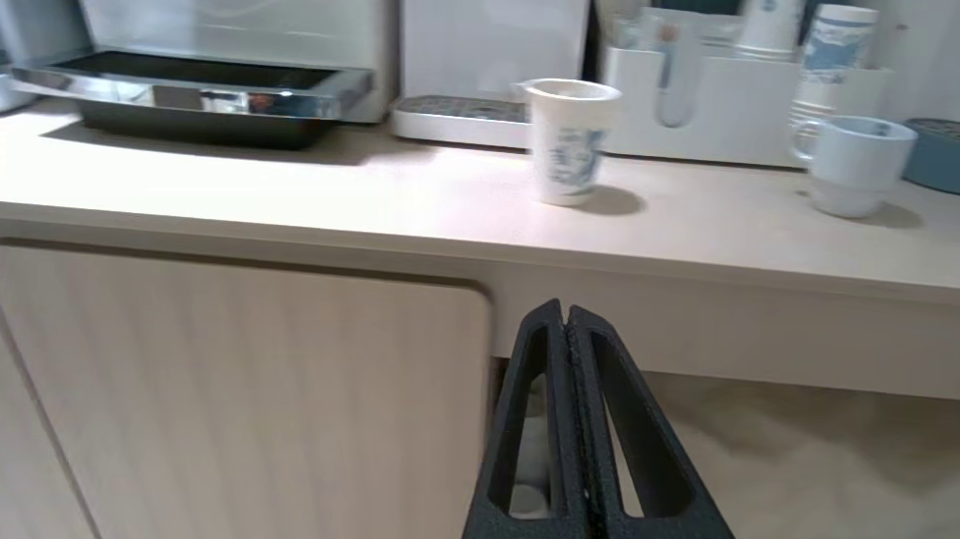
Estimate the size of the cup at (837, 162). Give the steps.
Actual span ≈ 9.1 cm
Edges: (794, 153), (900, 176)
Span in pixels = sqrt((900 - 794)^2 + (176 - 153)^2) = 108 px
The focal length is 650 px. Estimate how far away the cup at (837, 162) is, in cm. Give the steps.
Distance from the camera = focal length * actual span / span in pixels = 650 * 9.1 / 108 = 54.8 cm
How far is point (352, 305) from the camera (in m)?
0.50
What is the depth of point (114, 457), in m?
0.61
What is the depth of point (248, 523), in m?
0.65
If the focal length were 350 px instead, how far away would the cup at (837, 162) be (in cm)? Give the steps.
Distance from the camera = focal length * actual span / span in pixels = 350 * 9.1 / 108 = 29.5 cm
